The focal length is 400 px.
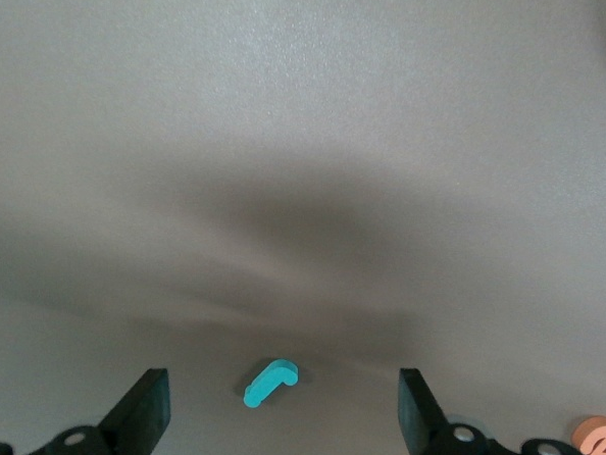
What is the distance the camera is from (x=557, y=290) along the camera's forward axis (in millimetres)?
203

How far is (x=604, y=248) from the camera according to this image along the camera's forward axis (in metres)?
0.197

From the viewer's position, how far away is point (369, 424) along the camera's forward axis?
22.5 centimetres

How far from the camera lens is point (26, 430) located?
0.741 feet

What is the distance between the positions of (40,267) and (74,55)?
0.105 meters

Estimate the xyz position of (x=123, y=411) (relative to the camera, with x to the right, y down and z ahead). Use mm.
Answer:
(-54, 56, 119)

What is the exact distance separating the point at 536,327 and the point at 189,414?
0.197 m

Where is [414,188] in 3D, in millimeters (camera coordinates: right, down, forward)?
(54, -19, 190)

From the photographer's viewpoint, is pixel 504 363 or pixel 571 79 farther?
pixel 504 363

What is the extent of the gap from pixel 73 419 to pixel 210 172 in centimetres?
16.4

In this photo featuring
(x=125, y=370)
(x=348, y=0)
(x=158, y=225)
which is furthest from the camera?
(x=125, y=370)

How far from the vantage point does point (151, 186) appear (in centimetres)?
19.0

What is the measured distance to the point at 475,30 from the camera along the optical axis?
0.564 ft

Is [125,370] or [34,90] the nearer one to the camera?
[34,90]

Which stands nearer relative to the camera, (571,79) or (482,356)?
(571,79)

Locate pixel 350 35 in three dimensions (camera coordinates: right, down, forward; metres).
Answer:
(0.021, -0.085, 0.173)

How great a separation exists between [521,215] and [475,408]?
11.3cm

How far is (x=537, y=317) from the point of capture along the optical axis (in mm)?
207

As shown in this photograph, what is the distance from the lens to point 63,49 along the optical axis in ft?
0.574

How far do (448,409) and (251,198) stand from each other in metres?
0.162

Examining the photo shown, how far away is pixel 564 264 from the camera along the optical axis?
0.654 ft

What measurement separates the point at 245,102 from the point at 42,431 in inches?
8.54

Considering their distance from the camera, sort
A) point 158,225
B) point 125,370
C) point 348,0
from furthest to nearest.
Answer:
point 125,370, point 158,225, point 348,0
